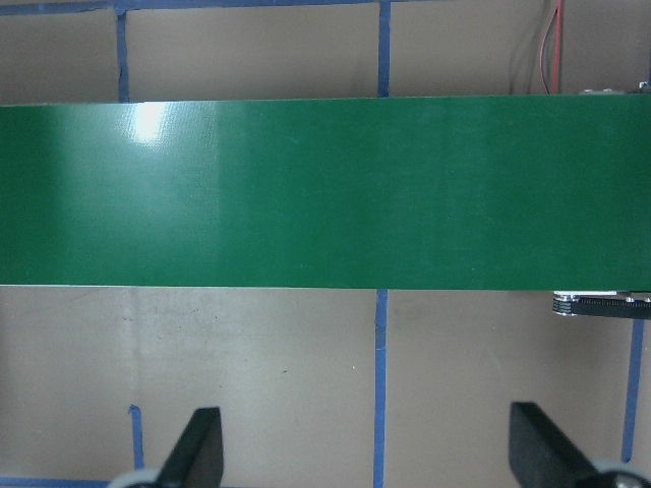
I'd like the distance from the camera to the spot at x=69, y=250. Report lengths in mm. 389 mm
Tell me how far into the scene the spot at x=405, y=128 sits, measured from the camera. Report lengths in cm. 36.0 cm
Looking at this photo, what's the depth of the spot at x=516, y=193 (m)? 0.361 m
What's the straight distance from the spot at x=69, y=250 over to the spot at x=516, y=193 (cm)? 36.0 cm
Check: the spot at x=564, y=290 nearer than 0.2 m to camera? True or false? false
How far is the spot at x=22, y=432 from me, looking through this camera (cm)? 49.2 cm
